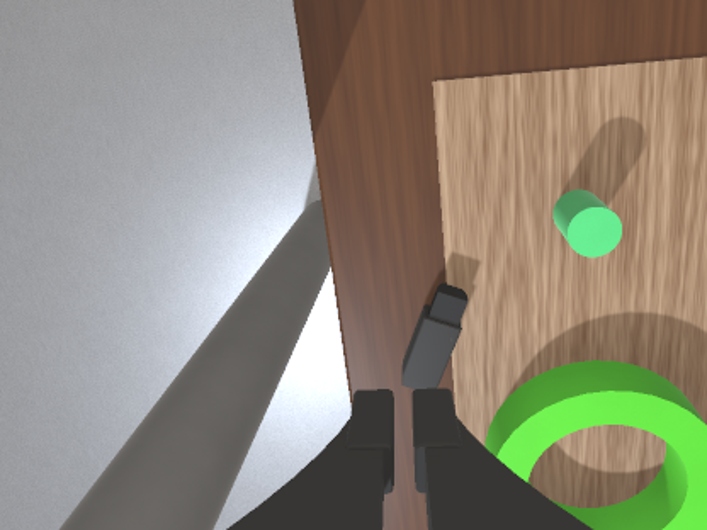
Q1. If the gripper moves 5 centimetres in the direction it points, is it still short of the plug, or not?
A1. Yes.

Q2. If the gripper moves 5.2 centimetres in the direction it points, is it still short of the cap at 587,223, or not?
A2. Yes.

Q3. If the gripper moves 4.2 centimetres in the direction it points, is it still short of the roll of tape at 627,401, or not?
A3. Yes.

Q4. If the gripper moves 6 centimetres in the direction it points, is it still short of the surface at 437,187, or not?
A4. Yes.

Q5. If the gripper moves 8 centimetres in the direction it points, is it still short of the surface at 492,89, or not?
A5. Yes.

